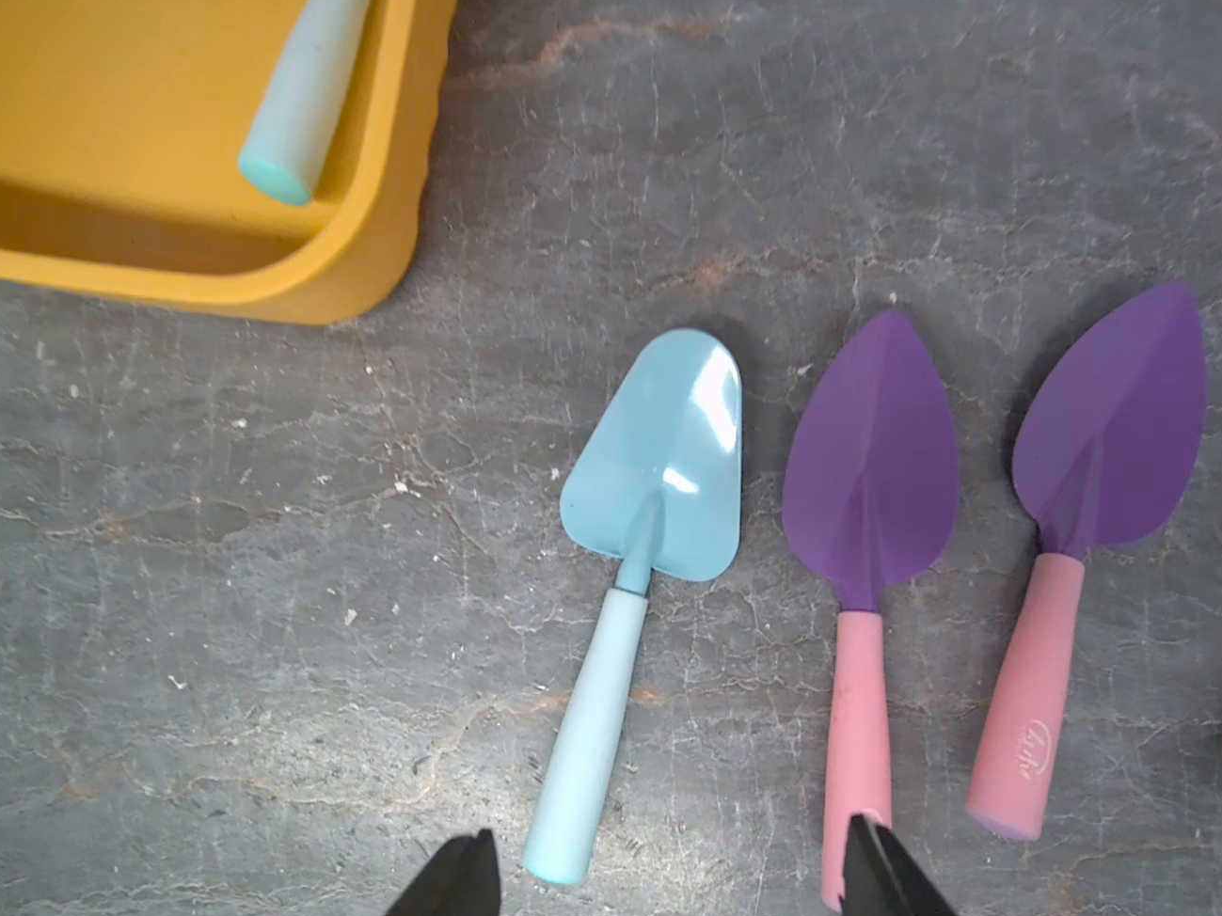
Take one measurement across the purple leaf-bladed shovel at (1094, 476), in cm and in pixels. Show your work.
True span ≈ 19.8 cm
Endpoints: (974, 763), (1177, 282)
Span in pixels = √((1177 − 974)² + (763 − 282)²) = 522 px
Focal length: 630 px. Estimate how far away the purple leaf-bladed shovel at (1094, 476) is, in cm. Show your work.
Distance from the camera = focal length × true span / span in pixels = 630 × 19.8 / 522 = 23.9 cm
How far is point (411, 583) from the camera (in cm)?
26.6
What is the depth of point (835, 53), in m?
0.27
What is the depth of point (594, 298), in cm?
27.1
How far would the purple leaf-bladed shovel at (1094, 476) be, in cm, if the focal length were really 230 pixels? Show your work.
Distance from the camera = focal length × true span / span in pixels = 230 × 19.8 / 522 = 8.7 cm
